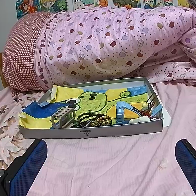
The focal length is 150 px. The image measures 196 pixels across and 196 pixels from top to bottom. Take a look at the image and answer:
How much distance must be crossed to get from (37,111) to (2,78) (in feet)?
1.58

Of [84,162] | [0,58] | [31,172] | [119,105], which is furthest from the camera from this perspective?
[0,58]

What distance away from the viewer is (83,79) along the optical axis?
1.835ft

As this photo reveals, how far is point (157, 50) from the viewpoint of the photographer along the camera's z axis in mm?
457

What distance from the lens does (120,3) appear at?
1.03 meters

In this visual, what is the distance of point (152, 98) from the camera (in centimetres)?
40.9

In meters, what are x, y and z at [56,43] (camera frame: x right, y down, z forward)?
(-0.162, -0.209, 0.548)

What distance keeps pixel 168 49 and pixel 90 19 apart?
12.49 inches

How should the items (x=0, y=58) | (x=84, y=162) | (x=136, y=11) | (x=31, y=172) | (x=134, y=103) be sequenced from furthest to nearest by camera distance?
1. (x=0, y=58)
2. (x=136, y=11)
3. (x=134, y=103)
4. (x=84, y=162)
5. (x=31, y=172)

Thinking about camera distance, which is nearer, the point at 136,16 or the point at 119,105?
the point at 119,105

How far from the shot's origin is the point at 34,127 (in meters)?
0.39

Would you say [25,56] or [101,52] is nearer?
[101,52]

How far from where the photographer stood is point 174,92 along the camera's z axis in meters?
0.43

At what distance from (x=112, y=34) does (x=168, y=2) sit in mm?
930

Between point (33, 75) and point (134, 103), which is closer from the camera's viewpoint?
point (134, 103)

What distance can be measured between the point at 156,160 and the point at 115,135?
0.347 feet

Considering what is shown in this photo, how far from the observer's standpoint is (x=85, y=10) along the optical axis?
2.013 ft

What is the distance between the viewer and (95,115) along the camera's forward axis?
397 mm

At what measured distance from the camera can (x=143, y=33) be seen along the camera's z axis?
41.6 cm

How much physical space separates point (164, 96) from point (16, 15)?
1386 mm

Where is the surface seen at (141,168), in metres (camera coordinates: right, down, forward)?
(0.069, 0.116, 0.226)

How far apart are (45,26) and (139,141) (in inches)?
23.09

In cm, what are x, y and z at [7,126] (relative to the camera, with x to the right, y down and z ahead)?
(-28.4, 8.7, 41.8)
